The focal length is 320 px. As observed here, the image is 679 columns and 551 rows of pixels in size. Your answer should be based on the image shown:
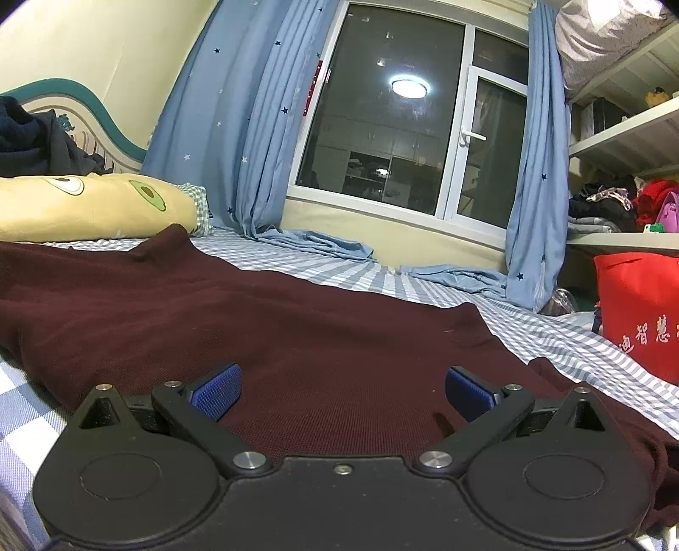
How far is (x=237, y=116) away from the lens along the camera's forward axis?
139.3cm

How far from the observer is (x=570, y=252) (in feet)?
3.916

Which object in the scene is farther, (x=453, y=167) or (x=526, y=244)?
(x=453, y=167)

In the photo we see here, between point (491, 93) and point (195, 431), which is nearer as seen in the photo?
point (195, 431)

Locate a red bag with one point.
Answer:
(637, 310)

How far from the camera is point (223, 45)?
1357 mm

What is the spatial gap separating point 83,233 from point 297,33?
146.8 cm

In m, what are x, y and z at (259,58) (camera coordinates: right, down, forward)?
(-0.454, -1.261, 1.326)

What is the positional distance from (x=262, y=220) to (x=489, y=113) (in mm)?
1393

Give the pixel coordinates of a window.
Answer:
(395, 119)

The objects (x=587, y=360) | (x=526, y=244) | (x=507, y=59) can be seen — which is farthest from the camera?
(x=507, y=59)

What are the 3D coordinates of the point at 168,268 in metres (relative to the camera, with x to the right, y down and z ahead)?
(-0.231, -0.031, 0.374)

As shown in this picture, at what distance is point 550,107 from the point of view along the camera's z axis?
44.91 inches

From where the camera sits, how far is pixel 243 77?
53.22 inches

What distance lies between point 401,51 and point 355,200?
104.9 centimetres

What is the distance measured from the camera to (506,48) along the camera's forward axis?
1.378 m

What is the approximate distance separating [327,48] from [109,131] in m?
1.317

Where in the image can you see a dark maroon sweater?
[276,322]

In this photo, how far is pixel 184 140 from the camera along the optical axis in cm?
148.6

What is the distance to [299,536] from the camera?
0.037 metres
